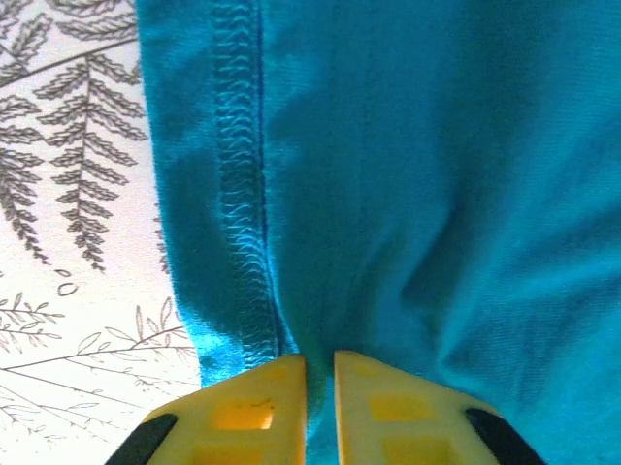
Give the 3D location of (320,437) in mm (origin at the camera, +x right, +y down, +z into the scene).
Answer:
(2, 56, 104)

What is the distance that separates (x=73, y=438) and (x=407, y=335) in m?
0.099

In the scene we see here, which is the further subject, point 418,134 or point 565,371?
point 565,371

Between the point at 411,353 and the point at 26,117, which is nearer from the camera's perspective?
the point at 26,117

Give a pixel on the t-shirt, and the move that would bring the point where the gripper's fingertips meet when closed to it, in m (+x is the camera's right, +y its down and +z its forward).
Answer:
[437, 194], offset (0.025, -0.043, -0.012)

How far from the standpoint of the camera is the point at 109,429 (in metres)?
0.106

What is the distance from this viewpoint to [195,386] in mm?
101

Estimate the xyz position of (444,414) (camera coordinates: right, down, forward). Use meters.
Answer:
(0.022, 0.030, 0.062)

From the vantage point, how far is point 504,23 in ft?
0.228

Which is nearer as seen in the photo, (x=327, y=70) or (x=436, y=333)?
(x=327, y=70)

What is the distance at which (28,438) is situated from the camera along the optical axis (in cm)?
10.7

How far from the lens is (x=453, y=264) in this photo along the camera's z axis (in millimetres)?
87

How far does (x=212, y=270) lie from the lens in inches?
3.40

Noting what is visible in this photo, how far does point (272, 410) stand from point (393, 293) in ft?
0.126

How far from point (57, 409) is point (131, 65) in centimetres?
9.4

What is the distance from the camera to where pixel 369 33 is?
0.070 m

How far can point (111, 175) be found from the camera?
0.258 ft

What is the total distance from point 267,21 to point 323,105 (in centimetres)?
1.8
